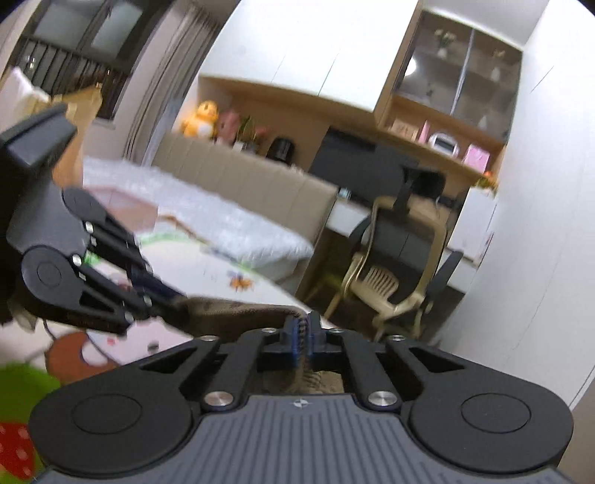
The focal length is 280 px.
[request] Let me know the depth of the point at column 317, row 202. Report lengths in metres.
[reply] Close to 1.486 m.
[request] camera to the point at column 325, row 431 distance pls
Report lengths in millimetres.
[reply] The camera is 48 mm from the point at column 325, row 431.
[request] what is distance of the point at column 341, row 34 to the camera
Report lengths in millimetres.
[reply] About 1420 mm from the camera.
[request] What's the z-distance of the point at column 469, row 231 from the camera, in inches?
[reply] Depth: 55.3 in.
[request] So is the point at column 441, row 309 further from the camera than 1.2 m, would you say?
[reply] Yes
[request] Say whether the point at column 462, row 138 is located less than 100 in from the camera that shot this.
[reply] Yes
